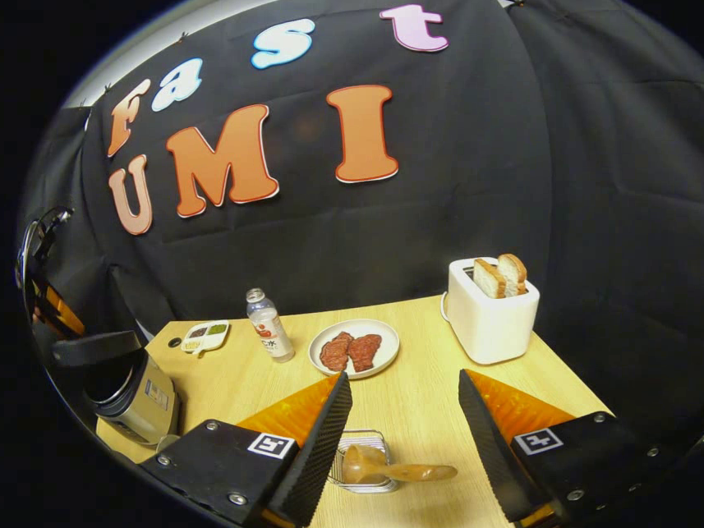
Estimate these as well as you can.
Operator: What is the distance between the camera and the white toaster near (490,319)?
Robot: 362 millimetres
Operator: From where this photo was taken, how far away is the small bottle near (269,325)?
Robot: 519 millimetres
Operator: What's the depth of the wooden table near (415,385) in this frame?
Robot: 412 millimetres
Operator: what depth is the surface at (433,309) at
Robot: 646 millimetres
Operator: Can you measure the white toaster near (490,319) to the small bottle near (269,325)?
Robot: 419 millimetres
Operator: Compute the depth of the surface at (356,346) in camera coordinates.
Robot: 543 millimetres
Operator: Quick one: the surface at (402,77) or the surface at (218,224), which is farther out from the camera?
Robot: the surface at (218,224)
